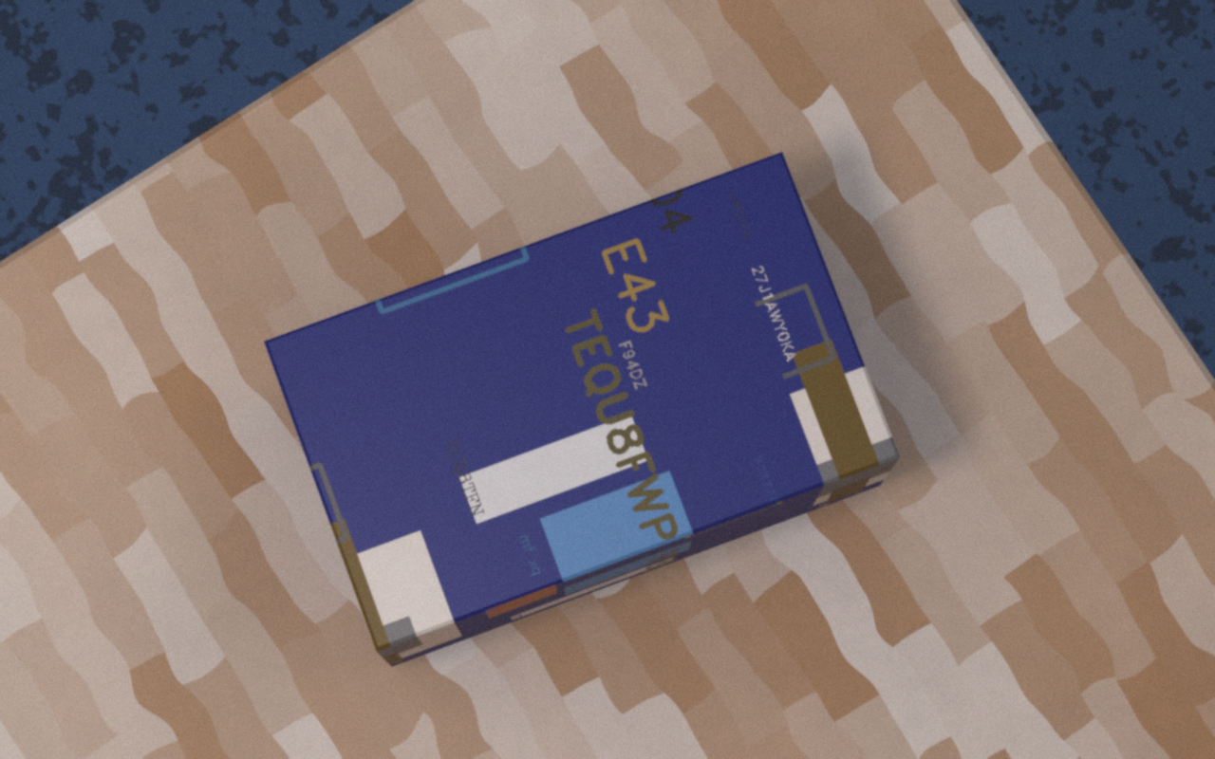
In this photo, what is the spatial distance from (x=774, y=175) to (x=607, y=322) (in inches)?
2.02

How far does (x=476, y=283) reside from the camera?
2.700 feet

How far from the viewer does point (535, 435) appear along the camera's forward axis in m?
0.818

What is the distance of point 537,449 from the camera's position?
818 mm

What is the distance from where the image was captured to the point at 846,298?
88.6 cm

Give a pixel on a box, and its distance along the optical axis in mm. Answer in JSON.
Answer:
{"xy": [583, 410], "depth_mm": 819}

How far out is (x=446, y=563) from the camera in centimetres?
81.4

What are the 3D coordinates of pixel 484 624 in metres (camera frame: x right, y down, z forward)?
(-0.029, 0.058, 0.851)

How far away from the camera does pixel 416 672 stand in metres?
0.873

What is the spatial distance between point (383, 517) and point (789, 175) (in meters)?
0.122

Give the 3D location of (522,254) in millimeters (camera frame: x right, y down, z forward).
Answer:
(-20, -29, 824)

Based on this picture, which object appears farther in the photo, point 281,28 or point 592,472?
point 281,28

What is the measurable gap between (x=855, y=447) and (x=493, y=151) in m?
0.133

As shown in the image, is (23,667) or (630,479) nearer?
(630,479)

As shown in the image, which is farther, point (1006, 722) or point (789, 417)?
point (1006, 722)

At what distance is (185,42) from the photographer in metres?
1.751

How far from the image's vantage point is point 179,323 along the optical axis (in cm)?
88.5
